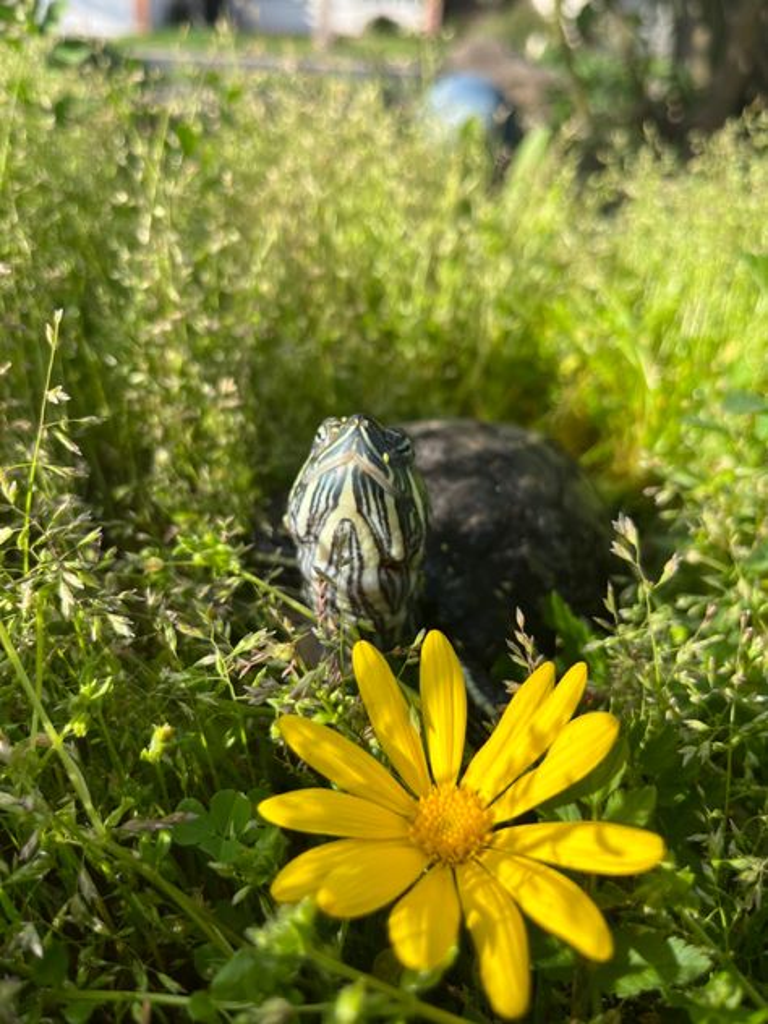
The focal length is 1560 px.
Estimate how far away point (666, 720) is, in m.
0.270
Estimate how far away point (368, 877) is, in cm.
23.1
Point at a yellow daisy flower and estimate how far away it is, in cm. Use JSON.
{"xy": [457, 822], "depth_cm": 24.3}
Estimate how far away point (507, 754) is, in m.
0.251
